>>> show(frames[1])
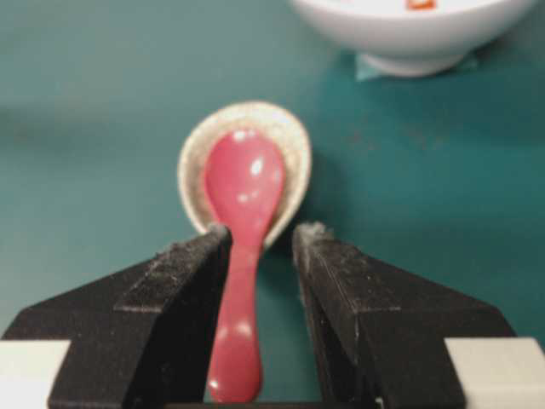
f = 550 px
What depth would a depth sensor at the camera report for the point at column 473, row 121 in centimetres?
28.8 cm

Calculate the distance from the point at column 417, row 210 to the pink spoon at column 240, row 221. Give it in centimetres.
8.4 cm

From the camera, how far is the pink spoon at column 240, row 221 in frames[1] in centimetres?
24.0 cm

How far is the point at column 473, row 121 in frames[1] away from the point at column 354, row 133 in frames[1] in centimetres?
6.2 cm

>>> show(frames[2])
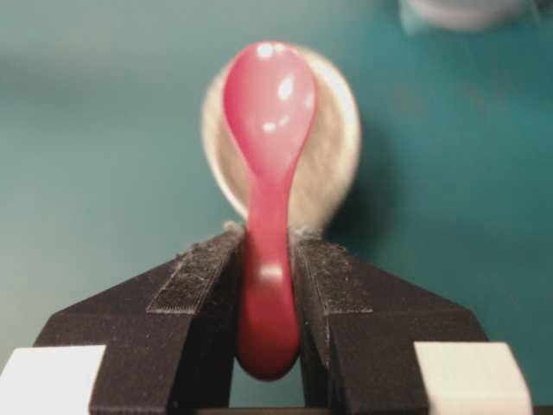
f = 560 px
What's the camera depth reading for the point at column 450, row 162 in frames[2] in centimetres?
24.3 cm

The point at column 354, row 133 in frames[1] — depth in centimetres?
29.8 cm

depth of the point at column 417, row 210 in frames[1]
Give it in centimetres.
25.9 cm

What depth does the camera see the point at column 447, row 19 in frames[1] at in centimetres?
24.2 cm

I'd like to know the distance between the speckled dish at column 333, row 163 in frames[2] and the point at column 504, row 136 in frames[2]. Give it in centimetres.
8.4 cm

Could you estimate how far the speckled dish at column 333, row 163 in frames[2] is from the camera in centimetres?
21.9 cm

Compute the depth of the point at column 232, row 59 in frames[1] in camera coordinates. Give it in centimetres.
35.9 cm

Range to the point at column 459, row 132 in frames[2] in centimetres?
25.2 cm

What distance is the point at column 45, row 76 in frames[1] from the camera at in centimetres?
38.8 cm

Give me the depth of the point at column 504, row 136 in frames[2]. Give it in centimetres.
24.7 cm

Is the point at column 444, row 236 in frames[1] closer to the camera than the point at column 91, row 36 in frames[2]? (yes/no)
yes

